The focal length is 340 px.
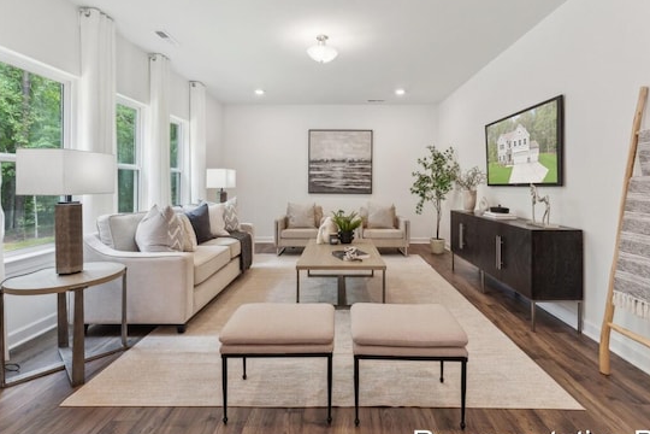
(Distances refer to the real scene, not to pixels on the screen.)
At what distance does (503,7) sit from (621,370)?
2.96m

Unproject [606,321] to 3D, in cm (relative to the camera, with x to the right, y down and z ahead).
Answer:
(180, 66, 213)

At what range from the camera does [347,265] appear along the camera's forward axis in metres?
3.12

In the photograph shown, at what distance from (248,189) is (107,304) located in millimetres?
4358

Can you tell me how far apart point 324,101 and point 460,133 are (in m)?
2.61

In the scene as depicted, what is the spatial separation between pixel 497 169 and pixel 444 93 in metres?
2.37

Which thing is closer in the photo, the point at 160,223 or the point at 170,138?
the point at 160,223

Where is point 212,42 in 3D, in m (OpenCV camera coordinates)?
(-1.26, -1.97, 3.90)

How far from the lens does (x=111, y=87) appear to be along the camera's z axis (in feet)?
11.5

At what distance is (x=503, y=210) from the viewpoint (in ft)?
12.0

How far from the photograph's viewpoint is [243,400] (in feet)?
6.36

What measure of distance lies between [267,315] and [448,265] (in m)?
3.79

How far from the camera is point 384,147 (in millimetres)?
6731

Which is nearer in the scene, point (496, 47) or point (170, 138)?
point (496, 47)

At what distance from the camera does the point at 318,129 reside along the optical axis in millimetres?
6772

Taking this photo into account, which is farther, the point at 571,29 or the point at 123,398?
the point at 571,29

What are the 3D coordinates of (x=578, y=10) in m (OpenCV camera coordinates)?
(2.08, -1.69, 2.65)

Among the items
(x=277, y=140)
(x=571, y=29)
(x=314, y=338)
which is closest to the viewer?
(x=314, y=338)

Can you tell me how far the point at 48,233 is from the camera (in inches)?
127

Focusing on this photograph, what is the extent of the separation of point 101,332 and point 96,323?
0.11 meters

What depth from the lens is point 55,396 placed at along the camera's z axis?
80.0 inches

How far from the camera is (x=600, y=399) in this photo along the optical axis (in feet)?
6.09

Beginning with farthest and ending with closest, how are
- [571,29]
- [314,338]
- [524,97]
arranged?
[524,97] > [571,29] > [314,338]
